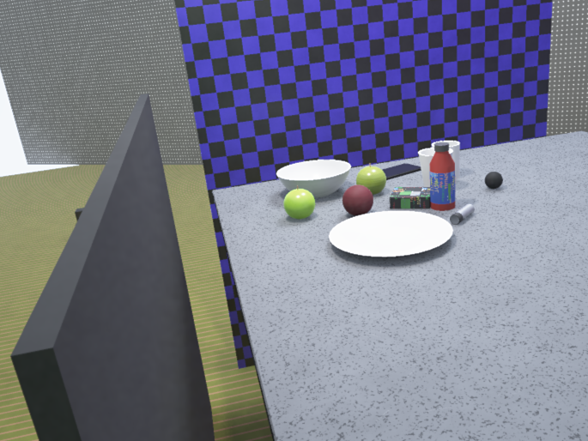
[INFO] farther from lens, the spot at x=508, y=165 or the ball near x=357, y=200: The spot at x=508, y=165.
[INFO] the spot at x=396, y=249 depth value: 101.2 cm.
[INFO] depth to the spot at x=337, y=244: 103.2 cm.
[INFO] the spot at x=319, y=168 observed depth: 146.2 cm.
